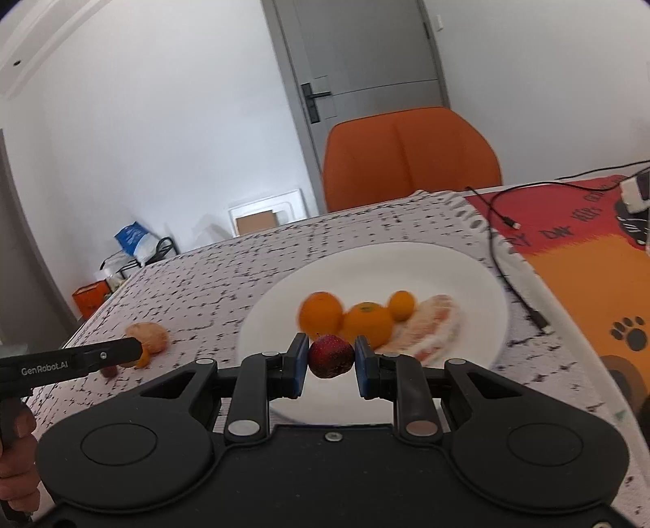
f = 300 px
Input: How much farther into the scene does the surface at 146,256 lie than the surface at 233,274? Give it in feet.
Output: About 4.1 feet
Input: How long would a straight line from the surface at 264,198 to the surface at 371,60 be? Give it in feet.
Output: About 3.4 feet
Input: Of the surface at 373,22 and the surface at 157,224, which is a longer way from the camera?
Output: The surface at 157,224
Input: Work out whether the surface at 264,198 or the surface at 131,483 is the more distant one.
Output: The surface at 264,198
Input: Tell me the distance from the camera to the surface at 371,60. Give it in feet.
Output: About 4.5 feet
